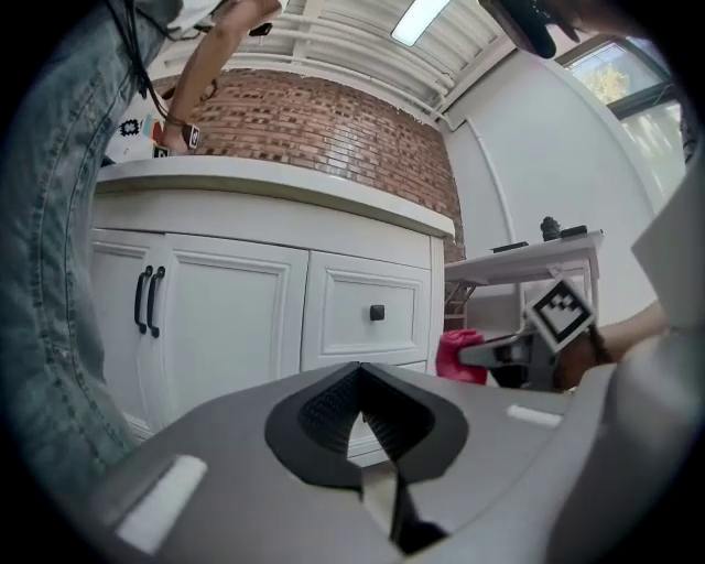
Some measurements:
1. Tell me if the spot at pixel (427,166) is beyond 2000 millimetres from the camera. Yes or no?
no
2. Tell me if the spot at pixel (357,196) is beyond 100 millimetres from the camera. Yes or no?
yes
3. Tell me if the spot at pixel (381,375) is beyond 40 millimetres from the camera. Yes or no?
yes
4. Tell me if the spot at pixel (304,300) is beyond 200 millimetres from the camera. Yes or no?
yes
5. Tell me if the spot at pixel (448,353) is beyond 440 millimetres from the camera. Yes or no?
no
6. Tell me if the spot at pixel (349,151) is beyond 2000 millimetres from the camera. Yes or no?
no
